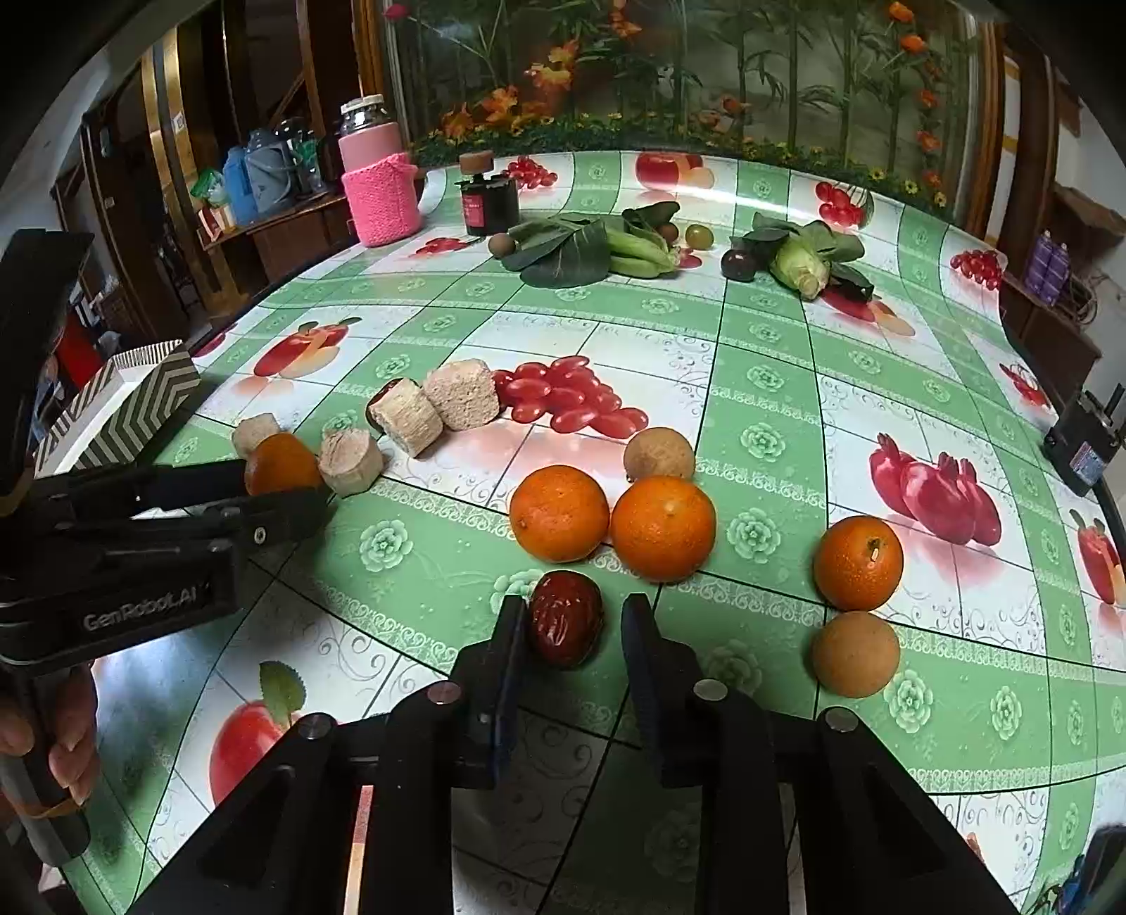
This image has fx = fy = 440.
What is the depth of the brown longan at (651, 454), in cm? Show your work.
Real span ≈ 2.5 cm
Opposite edges: (623, 456), (694, 452)
Span in pixels = sqrt((694 - 623)^2 + (456 - 452)^2) = 71 px
Distance from the camera = focal length * real span / span in pixels = 440 * 2.5 / 71 = 15.5 cm
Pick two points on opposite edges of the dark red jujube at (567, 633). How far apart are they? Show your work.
Real span ≈ 2.9 cm
Opposite edges: (564, 570), (570, 669)
Span in pixels = sqrt((570 - 564)^2 + (669 - 570)^2) = 99 px
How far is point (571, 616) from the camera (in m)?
0.116
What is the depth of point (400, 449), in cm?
18.2
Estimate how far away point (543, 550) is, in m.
0.132
